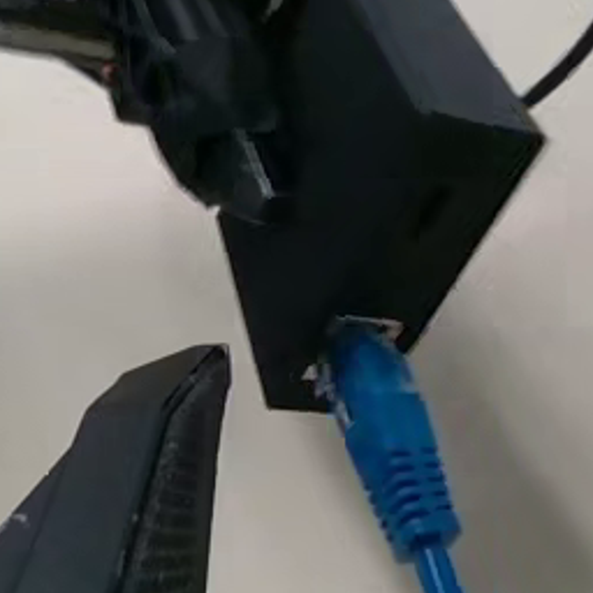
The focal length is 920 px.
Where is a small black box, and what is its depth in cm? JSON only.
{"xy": [415, 140], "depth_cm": 11.2}
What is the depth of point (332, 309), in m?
0.13
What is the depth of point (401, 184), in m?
0.12
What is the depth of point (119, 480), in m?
0.07
